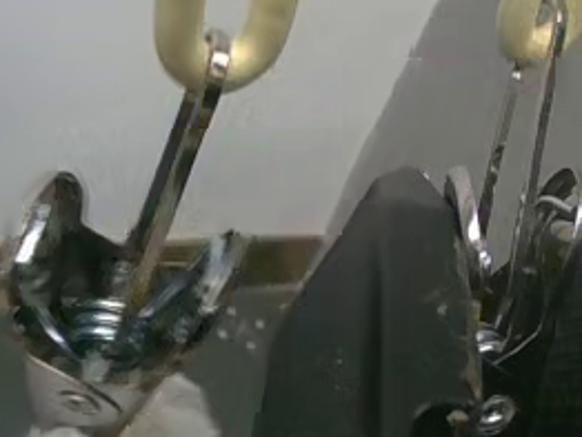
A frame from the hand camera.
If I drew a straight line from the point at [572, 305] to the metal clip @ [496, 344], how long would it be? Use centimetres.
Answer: 1.0 centimetres
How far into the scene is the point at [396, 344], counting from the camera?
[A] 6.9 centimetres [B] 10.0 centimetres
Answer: A
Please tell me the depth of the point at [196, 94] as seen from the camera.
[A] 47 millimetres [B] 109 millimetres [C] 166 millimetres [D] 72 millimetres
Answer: B
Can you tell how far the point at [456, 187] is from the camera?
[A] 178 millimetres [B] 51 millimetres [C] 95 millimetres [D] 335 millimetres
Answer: C
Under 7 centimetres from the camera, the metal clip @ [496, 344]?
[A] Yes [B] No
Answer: B
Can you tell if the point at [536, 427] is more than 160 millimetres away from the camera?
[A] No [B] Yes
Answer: A
